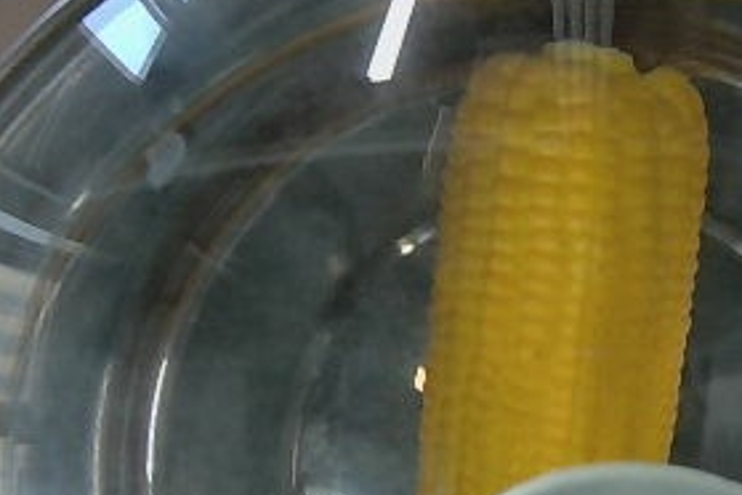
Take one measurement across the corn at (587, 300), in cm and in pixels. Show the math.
True span: about 4.9 cm
Edge pixels: (433, 285), (690, 311)
Span in the image = sqrt((690 - 433)^2 + (311 - 285)^2) = 258 px
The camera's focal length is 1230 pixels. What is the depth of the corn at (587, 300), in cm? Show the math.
Depth = focal length * true span / span in the image = 1230 * 4.9 / 258 = 23.4 cm
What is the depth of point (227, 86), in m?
0.21
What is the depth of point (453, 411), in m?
0.23
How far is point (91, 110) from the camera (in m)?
0.20
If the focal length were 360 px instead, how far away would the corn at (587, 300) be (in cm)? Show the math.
Depth = focal length * true span / span in the image = 360 * 4.9 / 258 = 6.8 cm
